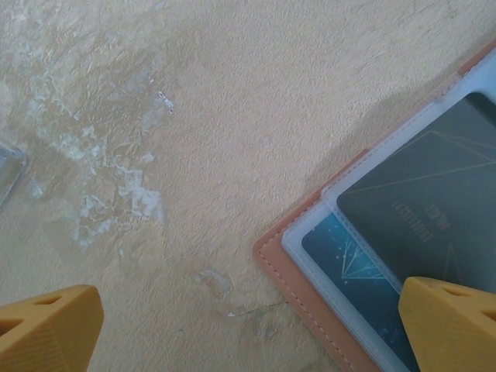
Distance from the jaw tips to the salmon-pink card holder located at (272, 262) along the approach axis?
19 millimetres
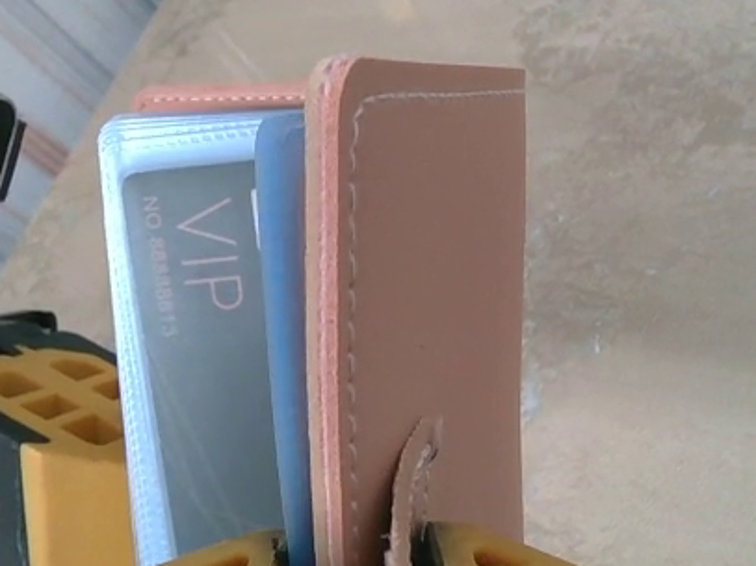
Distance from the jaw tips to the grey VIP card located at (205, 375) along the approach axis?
21 millimetres
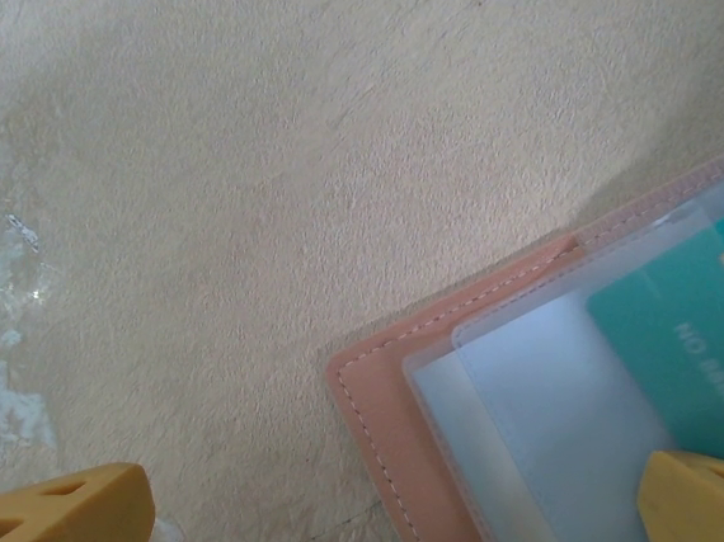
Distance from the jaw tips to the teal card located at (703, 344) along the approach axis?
5 millimetres
